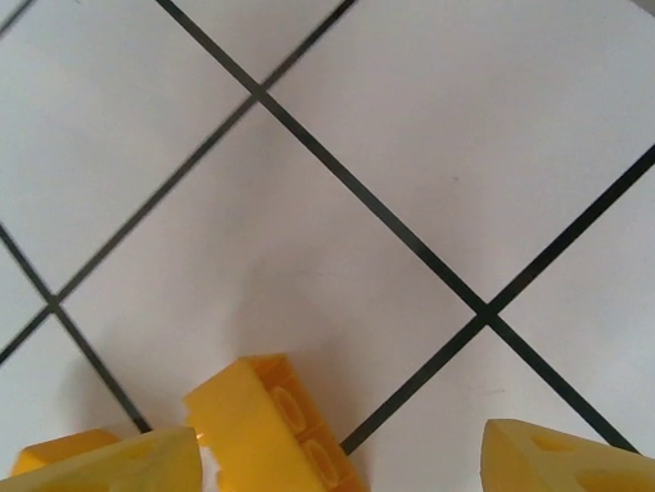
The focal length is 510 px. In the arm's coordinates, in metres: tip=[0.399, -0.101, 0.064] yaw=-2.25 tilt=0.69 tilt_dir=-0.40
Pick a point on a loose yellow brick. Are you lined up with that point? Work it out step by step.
Loose yellow brick: at (284, 457)
Going straight down, the gripper lands at: (380, 420)
Offset right in the image ≈ -0.019 m
Offset up in the image ≈ -0.005 m
Image right, in the arm's axes = (cos(yaw), sin(yaw)) = (cos(-2.25), sin(-2.25)) = (-0.628, -0.778)
Image up, in the arm's axes = (-sin(yaw), cos(yaw)) = (0.778, -0.628)
Move = offset right × image right + offset up × image up = -0.019 × (-0.628, -0.778) + (-0.005) × (0.778, -0.628) = (0.008, 0.018) m
Target = tip + move = (0.399, -0.101) + (0.008, 0.018) = (0.407, -0.083) m
Distance to move = √(0.008² + 0.018²) = 0.01970 m
Lined up (within 0.02 m)? 0.01970 < 0.02, so yes
